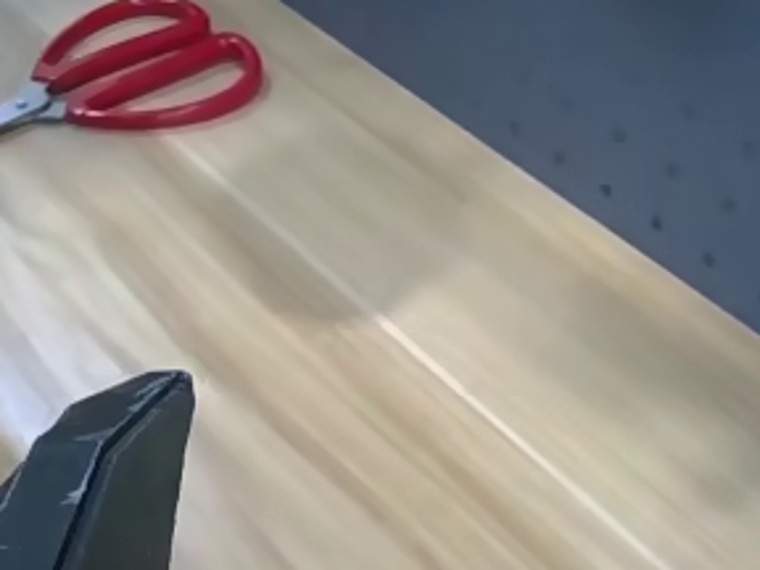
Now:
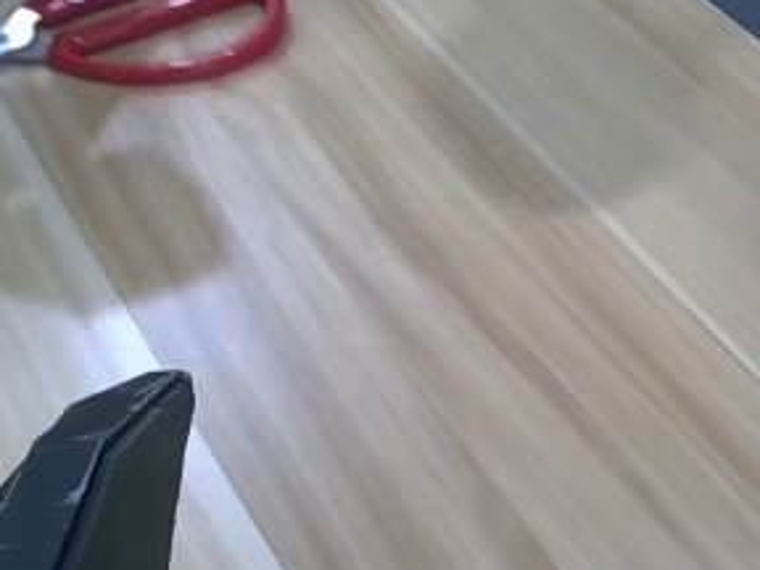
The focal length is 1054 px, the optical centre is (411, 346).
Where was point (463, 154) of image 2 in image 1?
[255, 276]
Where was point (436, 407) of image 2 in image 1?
[239, 505]
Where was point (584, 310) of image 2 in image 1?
[371, 406]
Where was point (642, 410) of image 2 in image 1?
[427, 490]
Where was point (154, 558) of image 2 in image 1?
on the gripper
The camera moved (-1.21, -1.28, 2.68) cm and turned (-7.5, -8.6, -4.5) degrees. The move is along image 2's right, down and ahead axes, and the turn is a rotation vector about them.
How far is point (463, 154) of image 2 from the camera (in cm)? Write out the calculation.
Same point in image 1: (255, 276)
Lens distortion: small
With the camera's turn undone = (255, 276) rotated by (7.5, 8.6, 4.5) degrees = (424, 131)
Shift in x = 424 - 463 = -39 px
Pixels from centre = 424 - 411 = 13 px
Depth = (focal length * move right - pixels from centre * move ahead) / shift = (1054 * (-1.21) - 13 * 2.68) / (-39) = (-1275.34 - 34.84) / (-39) = -1310.18 / (-39) = 33.6 cm
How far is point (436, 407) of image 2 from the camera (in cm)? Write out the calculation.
Same point in image 1: (239, 505)
Lens distortion: small
With the camera's turn undone = (239, 505) rotated by (7.5, 8.6, 4.5) degrees = (393, 357)
Shift in y = 357 - 407 = -50 px
Pixels from centre = 357 - 346 = 11 px
Depth = (focal length * move down - pixels from centre * move ahead) / shift = (1054 * (-1.28) - 11 * 2.68) / (-50) = (-1349.12 - 29.48) / (-50) = -1378.6 / (-50) = 27.6 cm
